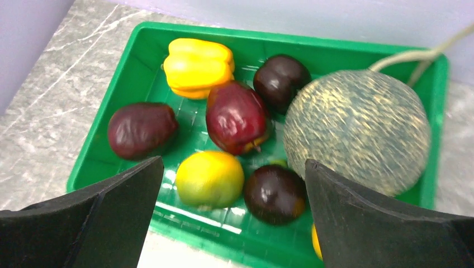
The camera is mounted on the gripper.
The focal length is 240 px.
Report the distance the far-edge tray located at [151, 78] lies ahead of the fingertips along the gripper's heading.
Answer:
about 8.5 inches
sideways offset the far-edge tray located at [151, 78] vs gripper
Answer:
left 5.2 inches
